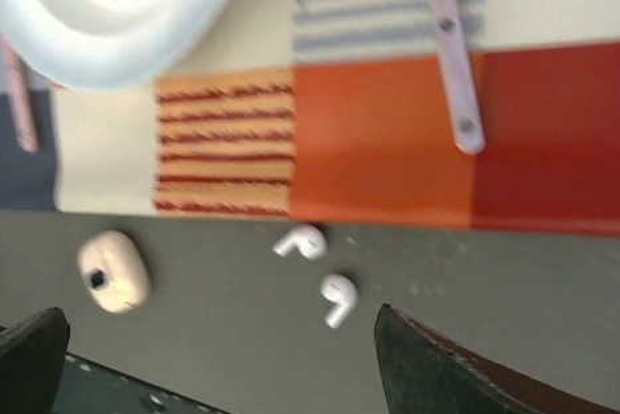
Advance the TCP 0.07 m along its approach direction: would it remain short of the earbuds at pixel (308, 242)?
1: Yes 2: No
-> 1
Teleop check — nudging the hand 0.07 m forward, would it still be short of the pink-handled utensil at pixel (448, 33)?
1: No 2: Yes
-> 2
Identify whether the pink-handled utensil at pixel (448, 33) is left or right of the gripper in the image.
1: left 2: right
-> 2
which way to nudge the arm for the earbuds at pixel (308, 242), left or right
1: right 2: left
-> 1
